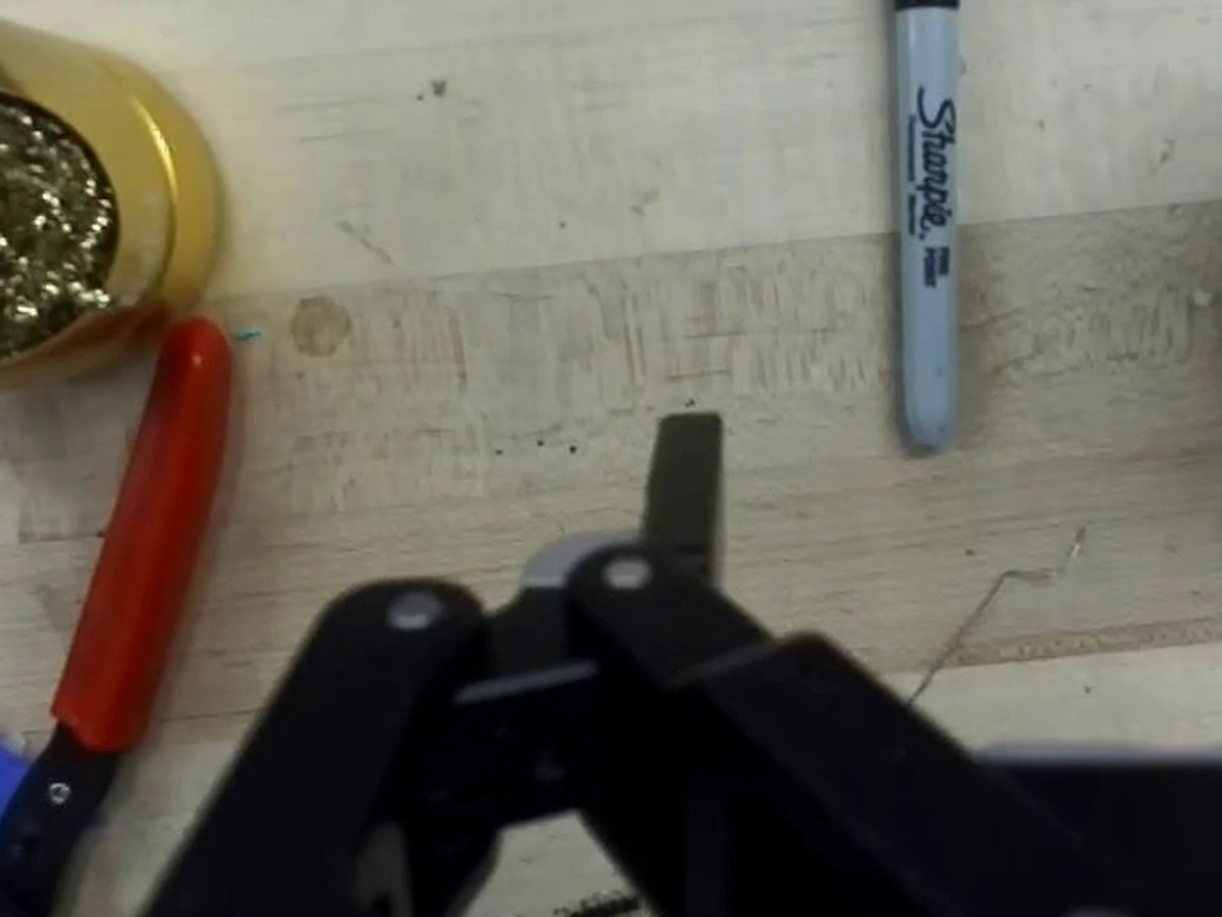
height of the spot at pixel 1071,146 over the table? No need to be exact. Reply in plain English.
It's 0 millimeters up.
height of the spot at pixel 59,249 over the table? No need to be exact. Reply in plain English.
Its height is 45 millimeters.
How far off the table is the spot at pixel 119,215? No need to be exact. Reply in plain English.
It's 39 millimeters up.
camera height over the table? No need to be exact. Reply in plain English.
It's 258 millimeters up.
